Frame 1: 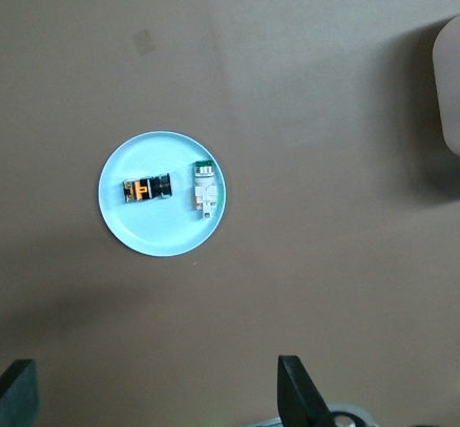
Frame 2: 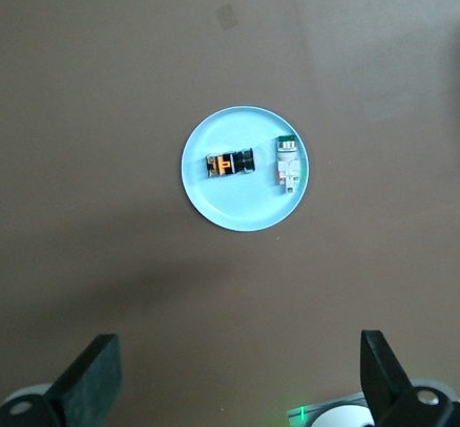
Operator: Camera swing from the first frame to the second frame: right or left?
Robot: left
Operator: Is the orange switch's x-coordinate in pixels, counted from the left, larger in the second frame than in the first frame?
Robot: yes
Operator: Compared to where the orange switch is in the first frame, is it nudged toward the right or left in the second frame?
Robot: right
